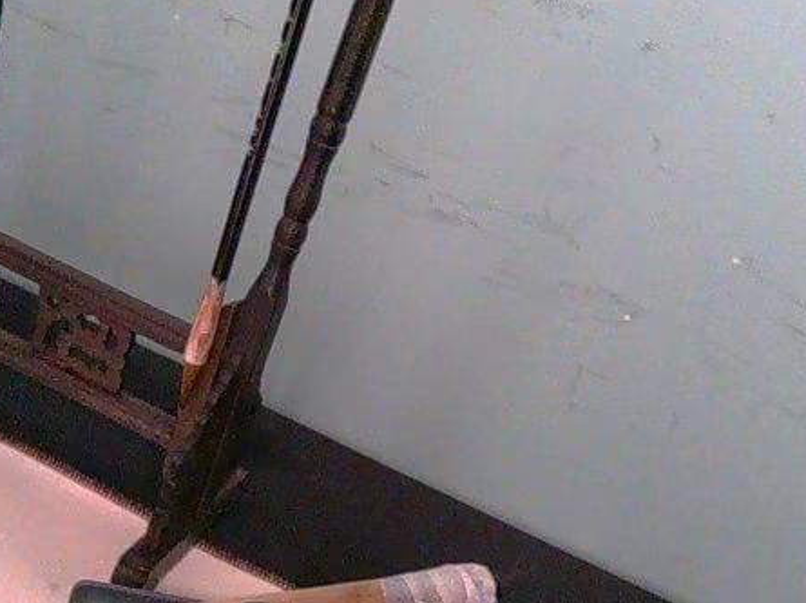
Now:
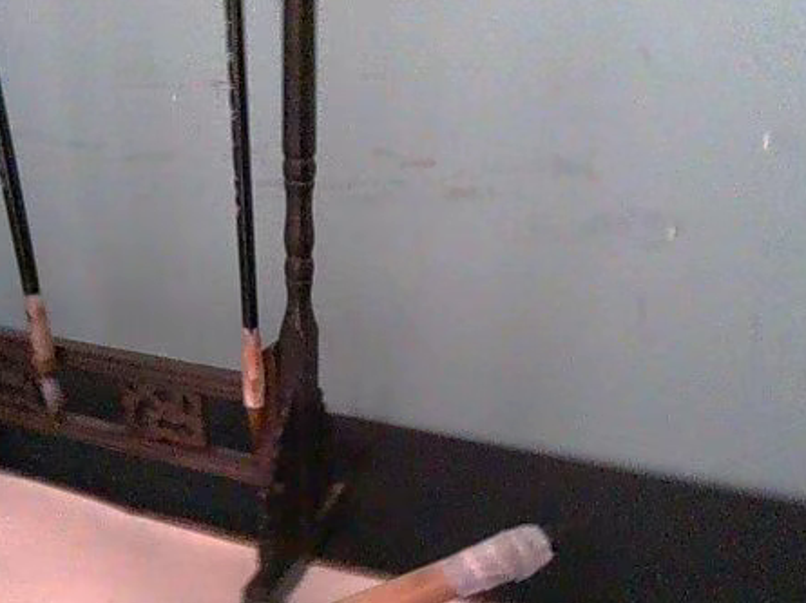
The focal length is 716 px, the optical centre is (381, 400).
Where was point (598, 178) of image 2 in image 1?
[577, 244]
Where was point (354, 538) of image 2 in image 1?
[242, 529]
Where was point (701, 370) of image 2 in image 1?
[612, 452]
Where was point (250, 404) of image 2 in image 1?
[190, 359]
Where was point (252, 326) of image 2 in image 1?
[222, 277]
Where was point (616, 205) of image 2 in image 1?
[585, 275]
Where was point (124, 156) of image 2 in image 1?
[98, 57]
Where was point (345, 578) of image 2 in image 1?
[227, 569]
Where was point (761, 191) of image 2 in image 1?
[716, 304]
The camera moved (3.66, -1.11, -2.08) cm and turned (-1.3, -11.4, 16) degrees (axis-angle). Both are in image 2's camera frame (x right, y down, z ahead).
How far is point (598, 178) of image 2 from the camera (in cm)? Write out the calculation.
Match in image 1: (577, 244)
Lens distortion: small
Corrected for the turn = (577, 244) rotated by (1.3, 11.4, -16) degrees = (682, 142)
Shift in x = 682 − 598 = 84 px
Pixels from centre = 682 − 381 = 301 px
Depth = (focal length × move right − pixels from centre × move ahead) / shift = (716 × 3.66 − 301 × (-2.08)) / 84 = (2620.56 − (-626.08)) / 84 = 3246.64 / 84 = 38.7 cm
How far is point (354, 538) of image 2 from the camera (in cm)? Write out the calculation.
Match in image 1: (242, 529)
Lens distortion: small
Corrected for the turn = (242, 529) rotated by (1.3, 11.4, -16) degrees = (422, 524)
Shift in x = 422 − 354 = 68 px
Pixels from centre = 422 − 381 = 41 px
Depth = (focal length × move right − pixels from centre × move ahead) / shift = (716 × 3.66 − 41 × (-2.08)) / 68 = (2620.56 − (-85.28)) / 68 = 2705.84 / 68 = 39.8 cm
